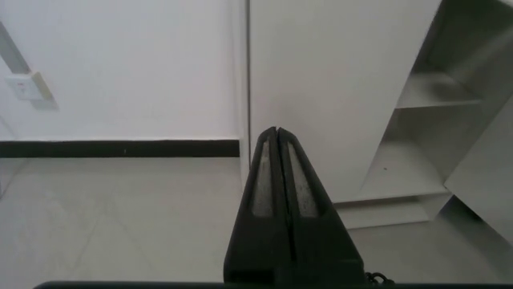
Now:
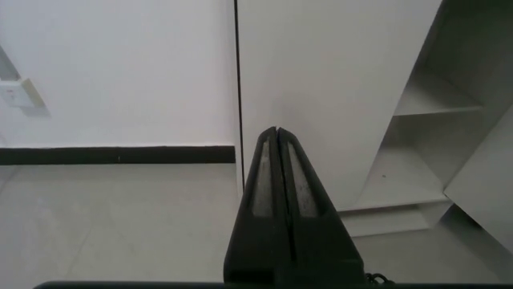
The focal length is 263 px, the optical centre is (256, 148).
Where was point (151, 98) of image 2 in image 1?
[157, 92]
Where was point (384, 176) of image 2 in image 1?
[385, 169]
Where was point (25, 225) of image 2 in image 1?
[34, 215]
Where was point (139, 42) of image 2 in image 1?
[147, 37]
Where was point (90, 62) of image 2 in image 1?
[98, 56]
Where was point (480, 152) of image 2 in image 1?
[479, 145]
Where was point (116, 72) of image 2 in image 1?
[124, 66]
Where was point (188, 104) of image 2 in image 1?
[194, 98]
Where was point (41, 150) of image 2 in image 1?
[49, 143]
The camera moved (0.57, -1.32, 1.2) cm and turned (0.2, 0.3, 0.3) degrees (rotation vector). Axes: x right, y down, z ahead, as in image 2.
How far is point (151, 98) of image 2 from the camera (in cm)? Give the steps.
Same point in image 1: (157, 92)
Lens distortion: small
With the camera's turn undone = (157, 92) rotated by (-0.2, -0.3, -0.3) degrees = (155, 93)
Shift in y = 93 - 98 = -5 px, too small to triangulate
Depth by eye ≈ 56.8 cm
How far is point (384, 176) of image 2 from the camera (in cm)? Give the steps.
Same point in image 1: (385, 169)
Lens distortion: small
With the camera's turn undone = (385, 169) rotated by (-0.2, -0.3, -0.3) degrees = (383, 169)
Shift in y = 169 - 176 = -7 px, too small to triangulate
Depth by eye ≈ 52.8 cm
